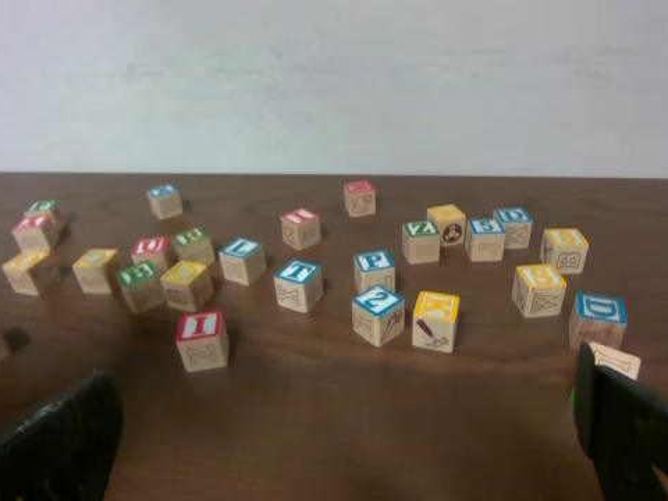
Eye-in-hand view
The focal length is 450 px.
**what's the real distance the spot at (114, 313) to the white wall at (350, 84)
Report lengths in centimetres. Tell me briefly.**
Roughly 38.1 centimetres.

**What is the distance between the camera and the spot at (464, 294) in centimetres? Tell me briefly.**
Roughly 38.7 centimetres from the viewpoint.

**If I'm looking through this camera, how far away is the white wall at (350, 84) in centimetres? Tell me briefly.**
Depth: 57.0 centimetres.

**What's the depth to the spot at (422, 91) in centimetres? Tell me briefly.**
Its depth is about 56.0 centimetres.

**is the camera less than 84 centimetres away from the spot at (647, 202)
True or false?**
True

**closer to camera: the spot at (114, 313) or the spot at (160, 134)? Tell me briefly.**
I'd say the spot at (114, 313).

